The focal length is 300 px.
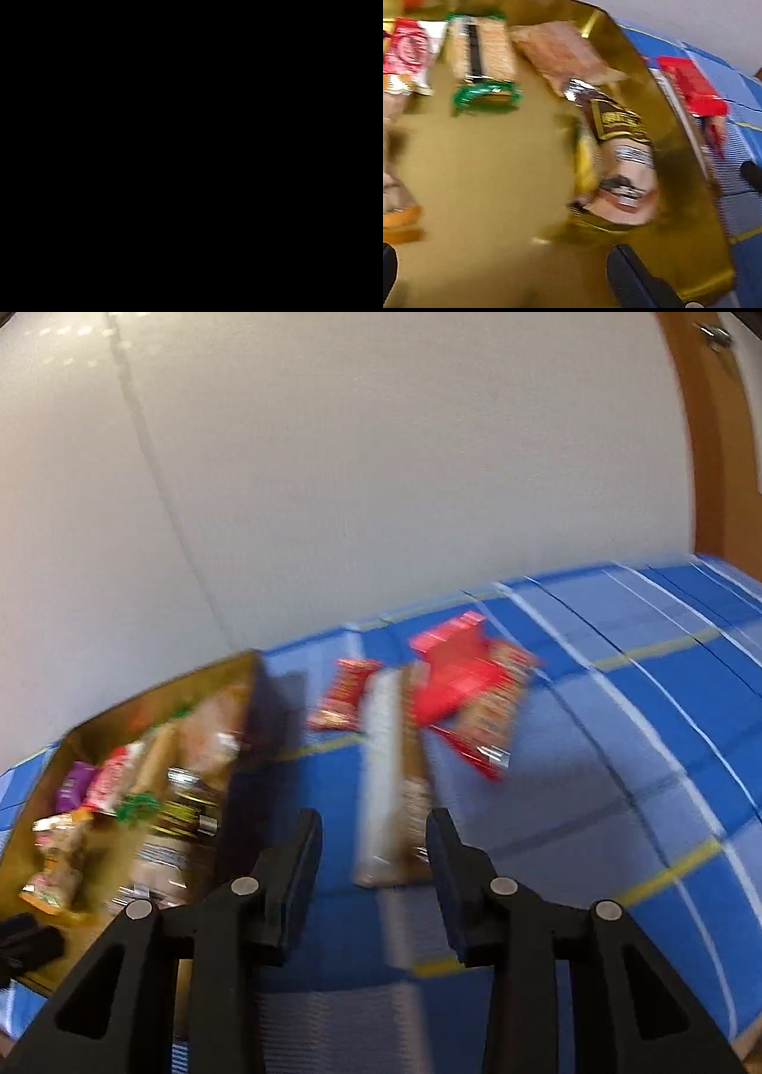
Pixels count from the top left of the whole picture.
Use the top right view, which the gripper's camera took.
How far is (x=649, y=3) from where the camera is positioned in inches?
18.53

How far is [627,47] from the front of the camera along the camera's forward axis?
0.868 feet

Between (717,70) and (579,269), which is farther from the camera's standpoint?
(717,70)

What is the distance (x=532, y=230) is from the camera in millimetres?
177

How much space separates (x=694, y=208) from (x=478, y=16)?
24.8 centimetres

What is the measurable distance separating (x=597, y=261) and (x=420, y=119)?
15.1 cm

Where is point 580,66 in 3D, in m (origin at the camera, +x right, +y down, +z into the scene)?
(0.009, -0.074, 0.249)

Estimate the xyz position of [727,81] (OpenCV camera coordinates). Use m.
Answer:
(0.298, -0.132, 0.503)

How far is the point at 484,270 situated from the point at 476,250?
0.48 inches

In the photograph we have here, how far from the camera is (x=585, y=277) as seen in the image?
17.4 centimetres

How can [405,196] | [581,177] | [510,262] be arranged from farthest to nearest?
[581,177]
[510,262]
[405,196]

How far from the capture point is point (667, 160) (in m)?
0.224

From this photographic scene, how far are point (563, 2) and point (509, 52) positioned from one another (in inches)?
3.68

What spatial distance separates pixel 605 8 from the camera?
0.457 meters

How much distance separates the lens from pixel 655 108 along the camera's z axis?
237 mm

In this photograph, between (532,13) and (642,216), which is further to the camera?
(532,13)

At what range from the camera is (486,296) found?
0.142 meters

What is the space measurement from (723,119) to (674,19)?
280 mm

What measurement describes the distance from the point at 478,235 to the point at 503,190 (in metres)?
0.035

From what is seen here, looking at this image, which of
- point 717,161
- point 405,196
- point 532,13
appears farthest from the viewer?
point 717,161

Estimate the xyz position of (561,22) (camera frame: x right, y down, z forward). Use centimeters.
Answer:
(-0.5, -12.6, 27.0)

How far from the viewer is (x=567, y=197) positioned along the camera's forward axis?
0.662 ft

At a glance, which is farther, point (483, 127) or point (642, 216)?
point (483, 127)
